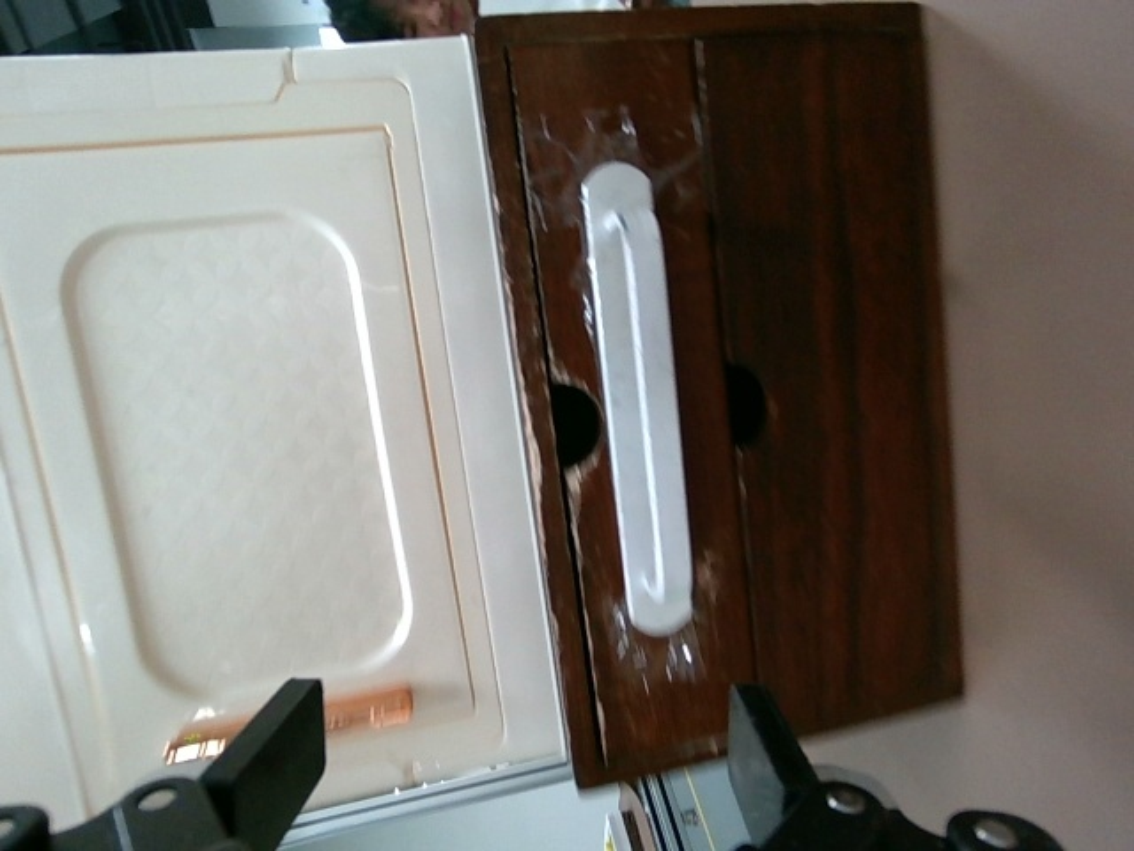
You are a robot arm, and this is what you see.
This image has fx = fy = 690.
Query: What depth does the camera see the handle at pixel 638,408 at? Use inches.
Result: approximately 11.7 inches
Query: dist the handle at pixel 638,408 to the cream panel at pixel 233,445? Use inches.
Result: approximately 6.9 inches
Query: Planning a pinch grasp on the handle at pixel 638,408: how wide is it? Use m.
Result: approximately 0.031 meters
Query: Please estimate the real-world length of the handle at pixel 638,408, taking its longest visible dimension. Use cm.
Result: approximately 21.3 centimeters
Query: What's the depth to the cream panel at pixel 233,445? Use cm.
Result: approximately 29.2 centimeters
